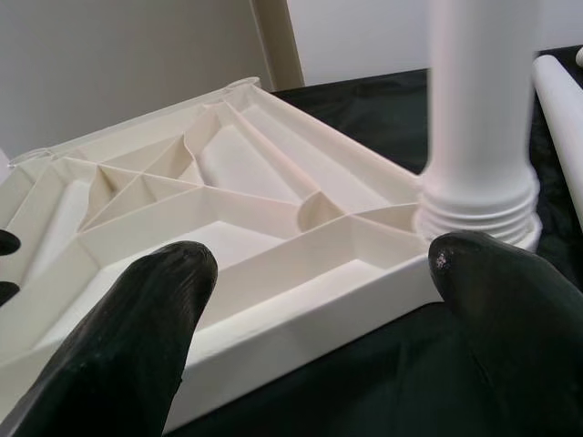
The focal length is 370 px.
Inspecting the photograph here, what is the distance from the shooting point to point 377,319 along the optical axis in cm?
16.1

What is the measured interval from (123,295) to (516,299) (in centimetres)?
7.3

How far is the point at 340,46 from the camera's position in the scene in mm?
518

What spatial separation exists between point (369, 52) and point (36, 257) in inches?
18.04

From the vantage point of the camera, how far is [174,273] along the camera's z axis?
78 millimetres

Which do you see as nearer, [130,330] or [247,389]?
[130,330]

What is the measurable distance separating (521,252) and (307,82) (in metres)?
0.527

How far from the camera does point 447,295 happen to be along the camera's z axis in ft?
0.298

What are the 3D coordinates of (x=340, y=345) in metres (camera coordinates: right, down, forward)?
(0.022, 0.057, 0.161)

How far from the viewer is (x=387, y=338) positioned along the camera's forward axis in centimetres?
16.0

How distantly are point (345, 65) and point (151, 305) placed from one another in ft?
1.726

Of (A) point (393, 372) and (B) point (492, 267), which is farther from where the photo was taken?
(A) point (393, 372)

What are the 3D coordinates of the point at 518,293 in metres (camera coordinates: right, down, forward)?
(0.042, 0.014, 0.067)

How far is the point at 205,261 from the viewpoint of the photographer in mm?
93

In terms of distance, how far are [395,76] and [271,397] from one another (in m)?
0.475

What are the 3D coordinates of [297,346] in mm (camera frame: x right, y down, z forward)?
(3, 54, 153)

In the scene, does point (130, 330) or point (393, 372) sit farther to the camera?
point (393, 372)

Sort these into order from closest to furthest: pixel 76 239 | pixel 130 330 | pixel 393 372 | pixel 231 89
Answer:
1. pixel 130 330
2. pixel 393 372
3. pixel 76 239
4. pixel 231 89

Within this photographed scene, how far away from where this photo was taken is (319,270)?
0.609 feet

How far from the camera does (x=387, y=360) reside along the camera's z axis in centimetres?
15.3

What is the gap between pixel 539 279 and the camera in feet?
0.221

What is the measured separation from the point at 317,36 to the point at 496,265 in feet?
1.714

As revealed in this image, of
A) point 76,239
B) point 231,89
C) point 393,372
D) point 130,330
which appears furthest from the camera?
point 231,89
